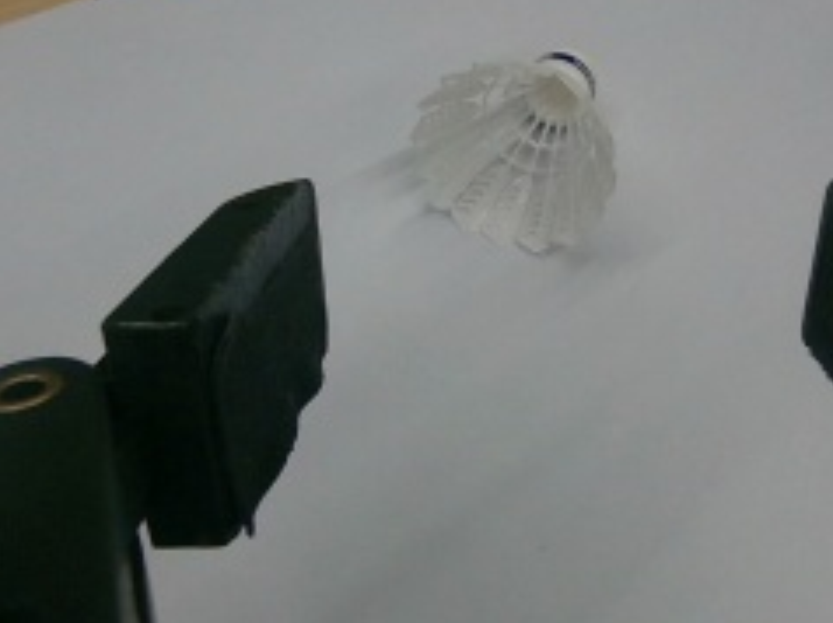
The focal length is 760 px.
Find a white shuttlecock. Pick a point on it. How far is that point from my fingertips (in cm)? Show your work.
Where the fingertips would meet: pixel (548, 230), depth: about 10.8 cm
White shuttlecock: pixel (512, 141), depth: about 26.8 cm
Forward = object depth - fingertip depth = 26.8 - 10.8 = 16.0 cm
Right of the fingertips: about -0.5 cm
Down from the fingertips: about -3.8 cm
Straight-line distance = sqrt(forward^2 + right^2 + down^2) = sqrt(16.0^2 + (-0.5)^2 + (-3.8)^2) = 16.5 cm
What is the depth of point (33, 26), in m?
0.290
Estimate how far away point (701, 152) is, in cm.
29.0
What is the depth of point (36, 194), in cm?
24.2
